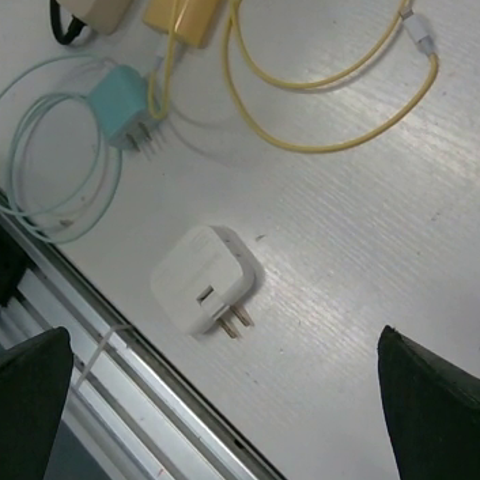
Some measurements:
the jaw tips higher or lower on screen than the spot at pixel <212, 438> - higher
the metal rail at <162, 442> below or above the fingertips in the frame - below
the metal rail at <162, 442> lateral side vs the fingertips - left
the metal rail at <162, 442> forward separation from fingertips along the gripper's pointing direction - 3in
